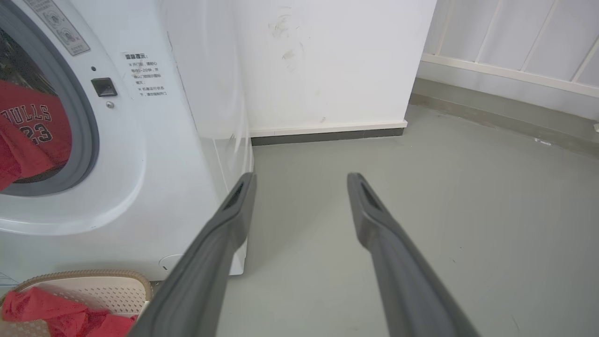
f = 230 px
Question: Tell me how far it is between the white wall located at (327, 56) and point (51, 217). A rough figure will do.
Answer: A straight line from the white wall located at (327, 56) to point (51, 217) would be 0.84 meters long.

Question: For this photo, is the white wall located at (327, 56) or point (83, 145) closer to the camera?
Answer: Checking the white wall located at (327, 56) against point (83, 145), the one with less depth is point (83, 145).

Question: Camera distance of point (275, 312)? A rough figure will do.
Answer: Looking through the camera, point (275, 312) is about 0.51 meters away.

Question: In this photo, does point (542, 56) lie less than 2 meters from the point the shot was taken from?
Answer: Yes.

